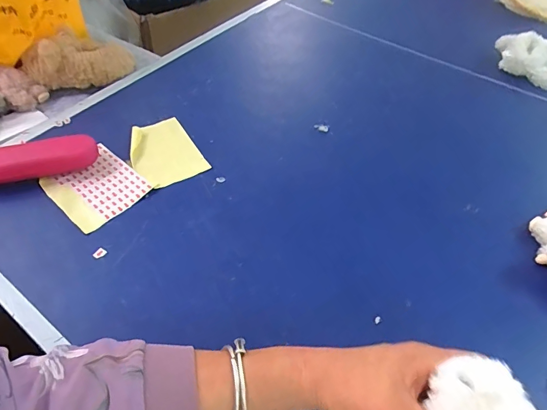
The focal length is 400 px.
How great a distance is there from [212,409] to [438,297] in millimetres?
269

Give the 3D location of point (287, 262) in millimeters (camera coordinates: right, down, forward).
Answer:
(15, 65, 447)

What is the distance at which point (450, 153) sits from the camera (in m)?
0.579

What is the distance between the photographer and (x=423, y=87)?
67.1cm

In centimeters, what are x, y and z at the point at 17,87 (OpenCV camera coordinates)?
(-39.4, -18.0, 58.1)

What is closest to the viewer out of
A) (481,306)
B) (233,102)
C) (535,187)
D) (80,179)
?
(481,306)

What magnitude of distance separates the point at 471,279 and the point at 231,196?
0.288m

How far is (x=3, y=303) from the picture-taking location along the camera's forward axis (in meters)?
0.367

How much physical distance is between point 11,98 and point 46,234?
27.4cm

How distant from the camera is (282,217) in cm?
48.3

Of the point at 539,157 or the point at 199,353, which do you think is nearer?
the point at 199,353

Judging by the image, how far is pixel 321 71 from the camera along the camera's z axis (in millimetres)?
703

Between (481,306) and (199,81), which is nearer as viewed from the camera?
(481,306)

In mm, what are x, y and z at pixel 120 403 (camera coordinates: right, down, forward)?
(-108, 140, 272)

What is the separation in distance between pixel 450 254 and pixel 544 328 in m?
0.108

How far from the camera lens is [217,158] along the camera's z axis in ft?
1.761

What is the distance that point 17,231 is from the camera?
16.93 inches

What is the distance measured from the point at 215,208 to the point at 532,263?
367 mm

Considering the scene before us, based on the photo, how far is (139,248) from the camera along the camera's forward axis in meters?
0.428

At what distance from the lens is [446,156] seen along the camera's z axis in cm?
57.4

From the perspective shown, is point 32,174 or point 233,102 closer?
point 32,174

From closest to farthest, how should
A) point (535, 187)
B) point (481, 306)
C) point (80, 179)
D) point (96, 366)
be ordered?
point (96, 366) → point (481, 306) → point (80, 179) → point (535, 187)

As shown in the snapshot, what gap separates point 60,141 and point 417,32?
767mm
